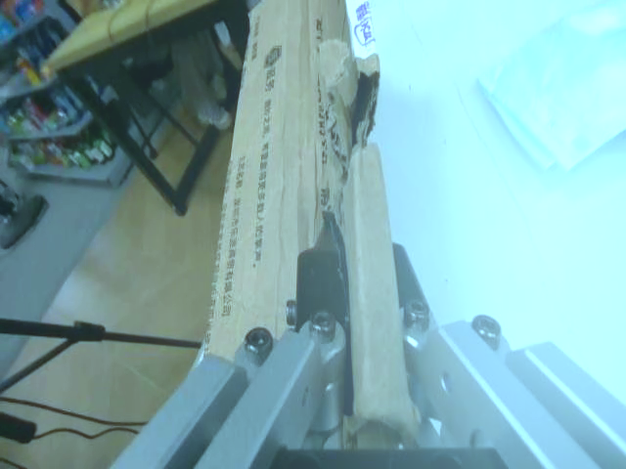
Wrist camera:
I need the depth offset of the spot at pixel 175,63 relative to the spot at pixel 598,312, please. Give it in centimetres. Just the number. 151.5
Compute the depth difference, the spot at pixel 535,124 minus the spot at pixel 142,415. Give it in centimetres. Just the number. -103.7
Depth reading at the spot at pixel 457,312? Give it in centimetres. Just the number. 16.5
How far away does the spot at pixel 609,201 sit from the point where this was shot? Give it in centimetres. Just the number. 15.8
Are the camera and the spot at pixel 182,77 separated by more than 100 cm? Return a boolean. True
